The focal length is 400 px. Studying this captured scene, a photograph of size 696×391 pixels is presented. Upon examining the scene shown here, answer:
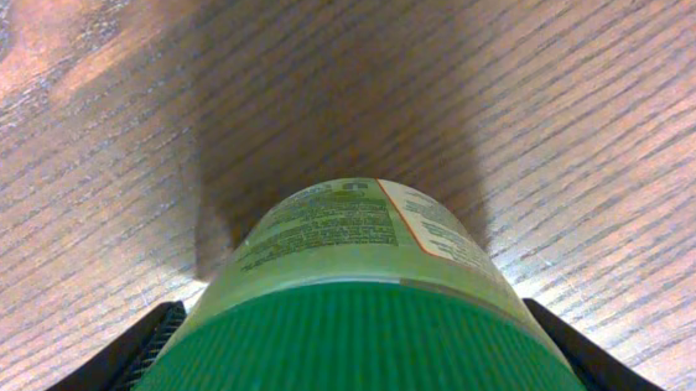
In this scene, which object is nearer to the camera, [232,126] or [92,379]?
[92,379]

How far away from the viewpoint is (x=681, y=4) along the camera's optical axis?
93 mm

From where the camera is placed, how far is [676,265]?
109mm

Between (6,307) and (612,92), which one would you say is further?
(6,307)

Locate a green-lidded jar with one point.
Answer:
(333, 228)

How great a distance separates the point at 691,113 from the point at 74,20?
0.16m

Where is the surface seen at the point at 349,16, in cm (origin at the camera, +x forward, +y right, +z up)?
(9.7, 0.1, 4.3)

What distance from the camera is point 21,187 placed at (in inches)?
4.33

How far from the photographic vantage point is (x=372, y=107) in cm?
10.2

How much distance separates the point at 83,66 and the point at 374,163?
0.256ft

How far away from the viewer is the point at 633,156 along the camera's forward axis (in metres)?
0.10

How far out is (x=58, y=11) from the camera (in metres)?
0.10

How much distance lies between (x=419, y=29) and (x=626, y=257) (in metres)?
0.08

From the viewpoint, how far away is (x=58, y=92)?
103 mm

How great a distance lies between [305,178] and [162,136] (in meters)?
0.04

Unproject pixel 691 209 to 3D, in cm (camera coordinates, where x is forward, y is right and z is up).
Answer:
(10.5, 9.2, -0.4)

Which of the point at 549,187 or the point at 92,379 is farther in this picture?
the point at 549,187

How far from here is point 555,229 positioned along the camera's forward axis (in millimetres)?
108
